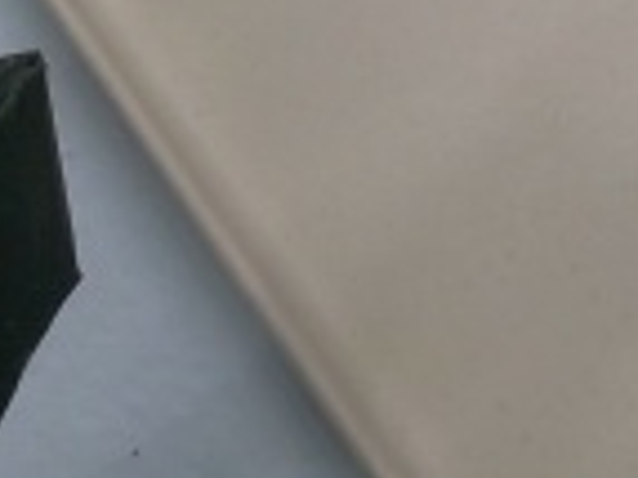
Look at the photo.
Out of pixel (x=29, y=243) and pixel (x=452, y=301), which one is the farther away? -> pixel (x=452, y=301)
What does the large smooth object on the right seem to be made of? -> It looks like smooth plastic, though the blur makes it hard to be certain.
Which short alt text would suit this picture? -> Blurry close-up of a smooth beige object on a blue-grey surface, with a dark angular shape at the left edge.
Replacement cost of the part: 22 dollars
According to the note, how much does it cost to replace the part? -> Replacing the part costs 22 dollars.
Find the depth of the spot at (x=591, y=337). (in mm) -> 148
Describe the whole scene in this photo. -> A large, smooth beige object with a raised edge running diagonally fills most of the right side. To its left is a plain bluish-grey surface with a small dark speck near the bottom. A dark, angular shape, probably part of the gripper, pokes in at the left edge.
